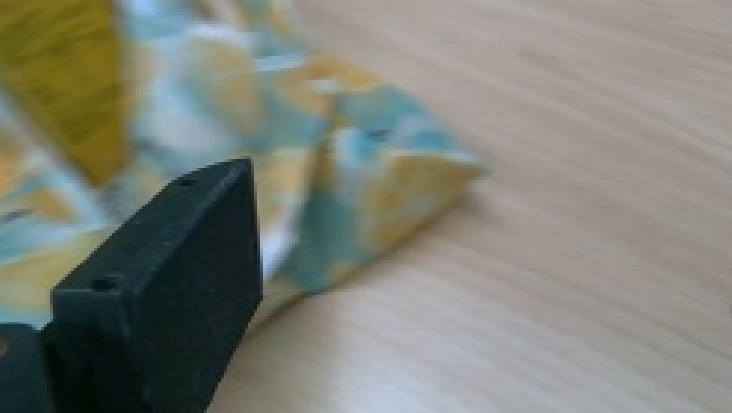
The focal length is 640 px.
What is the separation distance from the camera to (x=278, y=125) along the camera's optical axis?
23.1 centimetres

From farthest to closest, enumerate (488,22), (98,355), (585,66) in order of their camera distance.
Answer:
(488,22) > (585,66) > (98,355)

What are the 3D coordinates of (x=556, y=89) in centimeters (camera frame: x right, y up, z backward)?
(8.3, 5.1, -27.0)

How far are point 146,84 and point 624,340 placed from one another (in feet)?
0.581

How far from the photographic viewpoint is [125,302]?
6.8cm

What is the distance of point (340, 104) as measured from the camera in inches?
9.96

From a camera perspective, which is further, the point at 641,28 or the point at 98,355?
the point at 641,28

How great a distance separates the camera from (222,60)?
22.0 cm

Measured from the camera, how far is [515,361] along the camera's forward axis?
209 mm

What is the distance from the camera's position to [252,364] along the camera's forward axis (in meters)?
0.224

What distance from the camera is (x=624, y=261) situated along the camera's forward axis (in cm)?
22.2

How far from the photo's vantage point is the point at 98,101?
0.830 ft

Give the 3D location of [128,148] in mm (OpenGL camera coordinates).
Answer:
(-95, 24, -272)

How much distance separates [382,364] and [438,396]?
0.021m

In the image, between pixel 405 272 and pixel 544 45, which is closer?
pixel 405 272

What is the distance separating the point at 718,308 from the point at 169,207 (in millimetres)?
191

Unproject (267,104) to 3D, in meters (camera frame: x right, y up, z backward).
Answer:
(-0.034, 0.036, -0.229)

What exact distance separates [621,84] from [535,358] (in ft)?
0.429

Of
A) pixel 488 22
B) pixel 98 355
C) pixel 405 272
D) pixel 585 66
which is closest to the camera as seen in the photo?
pixel 98 355

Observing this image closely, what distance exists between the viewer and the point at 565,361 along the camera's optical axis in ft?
0.677

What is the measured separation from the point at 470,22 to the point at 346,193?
12.8cm

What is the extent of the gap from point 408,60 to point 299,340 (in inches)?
5.41
